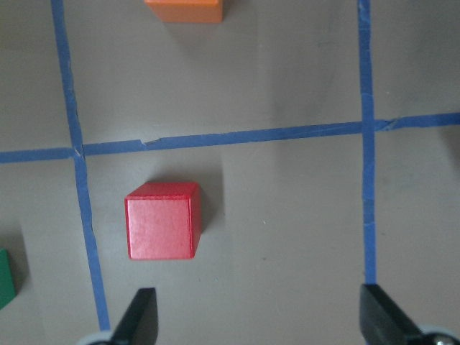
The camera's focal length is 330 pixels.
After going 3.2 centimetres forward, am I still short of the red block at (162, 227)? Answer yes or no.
yes

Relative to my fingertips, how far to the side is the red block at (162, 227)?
left 62 millimetres

